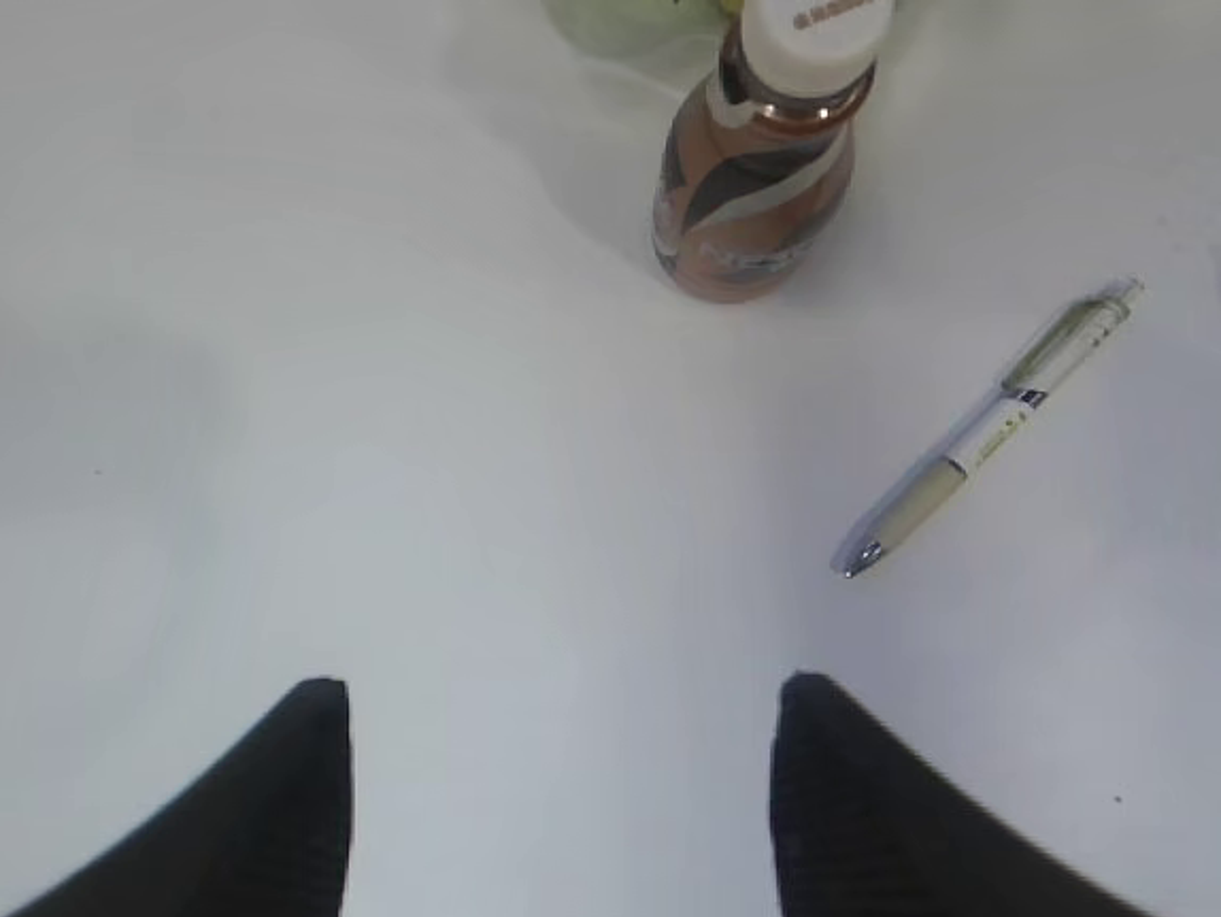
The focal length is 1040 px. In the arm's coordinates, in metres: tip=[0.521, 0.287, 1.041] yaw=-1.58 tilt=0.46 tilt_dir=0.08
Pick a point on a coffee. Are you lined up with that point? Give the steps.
Coffee: at (764, 147)
Spot straight below the gripper: (581, 628)
Offset right in the image ≈ 0.047 m
Offset up in the image ≈ 0.129 m
Image right, in the arm's axes = (cos(yaw), sin(yaw)) = (cos(-1.58), sin(-1.58)) = (-0.009, -1.000)
Image up, in the arm's axes = (-sin(yaw), cos(yaw)) = (1.000, -0.009)
Move = offset right × image right + offset up × image up = 0.047 × (-0.009, -1.000) + 0.129 × (1.000, -0.009) = (0.129, -0.048) m
Target = tip + move = (0.521, 0.287) + (0.129, -0.048) = (0.650, 0.239) m
Length of the move = √(0.129² + (-0.048)²) = 0.138 m
Lined up (within 0.02 m)? 0.138 ≥ 0.02, so no
